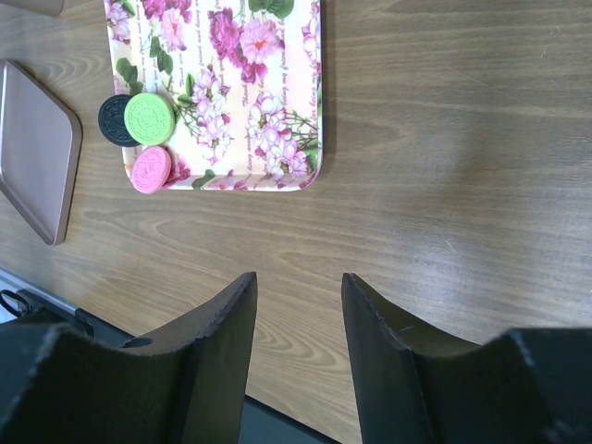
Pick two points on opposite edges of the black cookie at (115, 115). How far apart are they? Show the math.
Physical size ≈ 4.3 cm
Opposite edges: (112, 97), (121, 145)
Apparent size = √((121 − 112)² + (145 − 97)²) = 49 px
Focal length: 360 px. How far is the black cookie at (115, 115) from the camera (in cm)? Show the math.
Distance = focal length × physical size ÷ apparent size = 360 × 4.3 ÷ 49 = 31.6 cm
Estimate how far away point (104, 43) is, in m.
0.357
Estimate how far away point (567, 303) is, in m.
0.195
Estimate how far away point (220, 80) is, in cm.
28.3
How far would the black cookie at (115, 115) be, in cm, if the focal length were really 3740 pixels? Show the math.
Distance = focal length × physical size ÷ apparent size = 3740 × 4.3 ÷ 49 = 328.2 cm
